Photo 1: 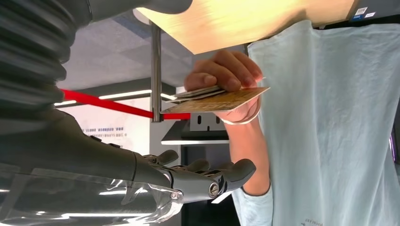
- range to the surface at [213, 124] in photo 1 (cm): 105.9
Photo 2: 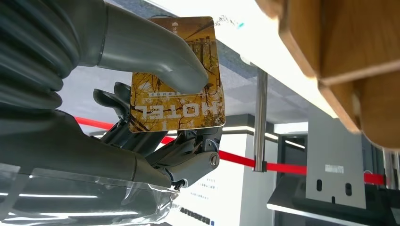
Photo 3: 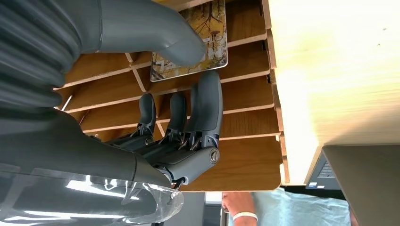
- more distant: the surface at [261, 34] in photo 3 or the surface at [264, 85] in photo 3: surface at [264, 85] in photo 3
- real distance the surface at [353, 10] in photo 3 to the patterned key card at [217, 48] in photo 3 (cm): 15.1
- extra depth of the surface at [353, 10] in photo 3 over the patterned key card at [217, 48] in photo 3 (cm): 6.0
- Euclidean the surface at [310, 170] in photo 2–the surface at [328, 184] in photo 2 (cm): 8.3
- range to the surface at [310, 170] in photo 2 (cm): 87.2
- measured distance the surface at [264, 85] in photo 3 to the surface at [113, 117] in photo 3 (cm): 14.2
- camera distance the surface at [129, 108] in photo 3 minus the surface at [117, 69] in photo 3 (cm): 4.2
